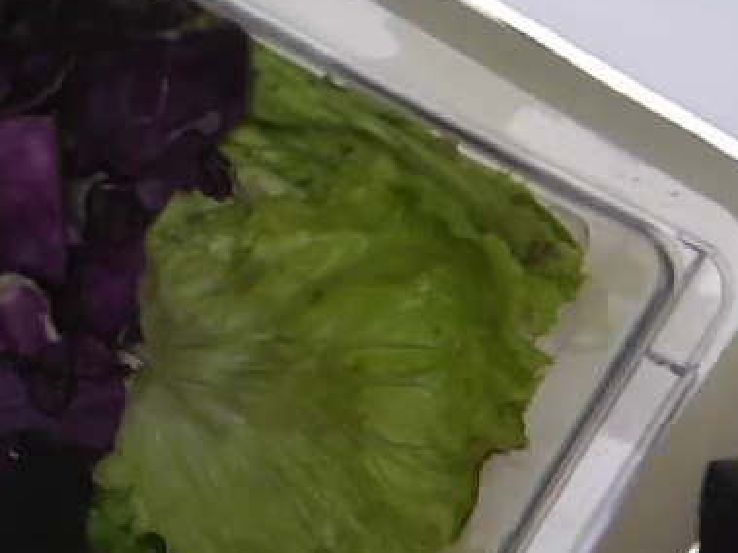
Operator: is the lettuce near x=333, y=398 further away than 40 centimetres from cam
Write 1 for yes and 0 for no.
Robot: 0
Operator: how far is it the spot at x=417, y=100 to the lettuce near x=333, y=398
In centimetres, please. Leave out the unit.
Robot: 6.6
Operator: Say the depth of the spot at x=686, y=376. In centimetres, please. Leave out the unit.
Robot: 20.8
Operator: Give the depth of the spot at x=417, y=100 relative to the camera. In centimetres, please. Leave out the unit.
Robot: 20.1
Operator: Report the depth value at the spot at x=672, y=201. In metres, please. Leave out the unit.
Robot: 0.201
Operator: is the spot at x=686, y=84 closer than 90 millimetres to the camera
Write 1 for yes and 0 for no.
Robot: 0
